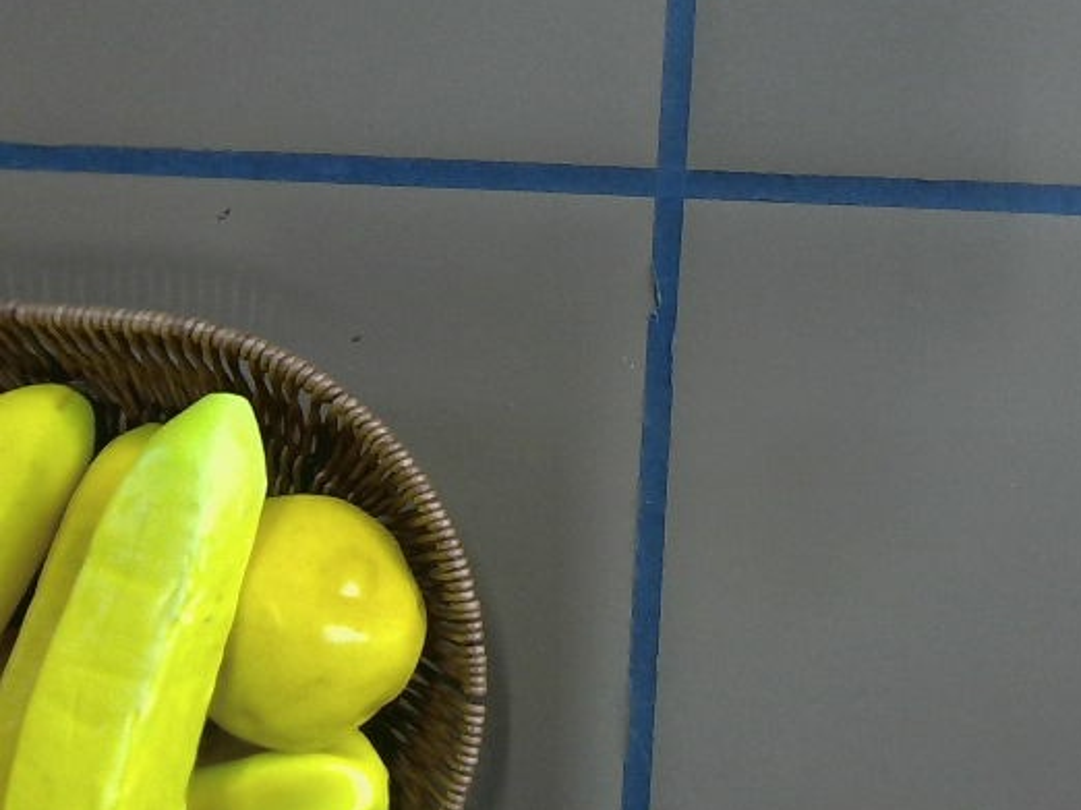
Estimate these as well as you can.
Is the width of the plump yellow fruit at [324, 645] too great for fingers that open to 3 cm?
A: No
B: Yes
B
Against the ridged yellow-green fruit at [127, 676], is the plump yellow fruit at [324, 645] positioned right or left in this shot?
A: right
B: left
A
